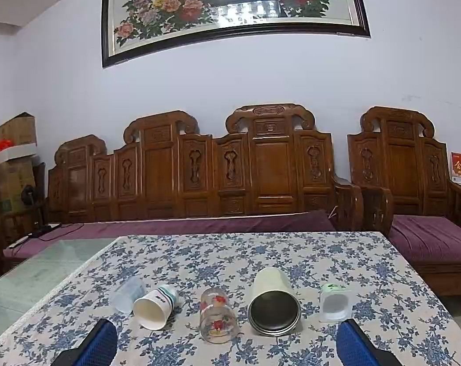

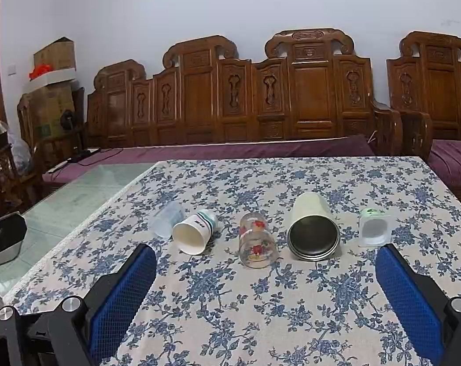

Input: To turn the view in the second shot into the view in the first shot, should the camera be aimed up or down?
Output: up
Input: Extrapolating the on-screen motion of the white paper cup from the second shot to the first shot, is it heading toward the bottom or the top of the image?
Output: the bottom
